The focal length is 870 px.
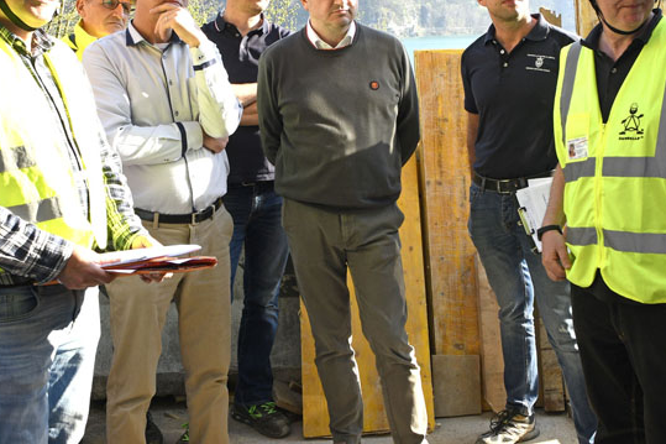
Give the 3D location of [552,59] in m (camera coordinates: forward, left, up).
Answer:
(4.47, -1.15, 0.85)

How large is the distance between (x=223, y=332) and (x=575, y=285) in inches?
71.8

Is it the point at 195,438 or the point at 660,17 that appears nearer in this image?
the point at 660,17

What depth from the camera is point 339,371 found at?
452cm

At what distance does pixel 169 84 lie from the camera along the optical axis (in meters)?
4.16

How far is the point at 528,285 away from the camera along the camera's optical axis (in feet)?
15.7

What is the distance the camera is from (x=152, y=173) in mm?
4091

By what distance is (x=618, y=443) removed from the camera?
3.41 metres

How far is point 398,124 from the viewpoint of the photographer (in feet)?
14.7

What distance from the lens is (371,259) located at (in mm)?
4325

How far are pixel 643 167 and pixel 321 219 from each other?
1.85 metres

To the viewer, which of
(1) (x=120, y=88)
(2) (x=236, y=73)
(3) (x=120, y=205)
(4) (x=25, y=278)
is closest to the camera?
(4) (x=25, y=278)

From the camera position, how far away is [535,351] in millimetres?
4973

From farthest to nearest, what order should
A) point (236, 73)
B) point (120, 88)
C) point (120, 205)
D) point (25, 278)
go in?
point (236, 73) > point (120, 88) > point (120, 205) > point (25, 278)

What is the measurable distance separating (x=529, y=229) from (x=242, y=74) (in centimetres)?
204

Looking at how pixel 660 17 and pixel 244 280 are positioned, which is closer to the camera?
pixel 660 17

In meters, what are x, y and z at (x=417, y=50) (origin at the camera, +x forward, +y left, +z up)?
(5.34, -0.52, 1.06)

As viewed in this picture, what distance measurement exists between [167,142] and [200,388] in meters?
1.21

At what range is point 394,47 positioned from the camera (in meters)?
4.34

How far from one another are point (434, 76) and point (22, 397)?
3456 mm

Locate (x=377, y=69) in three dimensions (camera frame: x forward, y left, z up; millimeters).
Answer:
(4314, -222, 758)

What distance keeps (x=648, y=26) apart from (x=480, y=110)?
1.71 m

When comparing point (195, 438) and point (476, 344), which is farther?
point (476, 344)
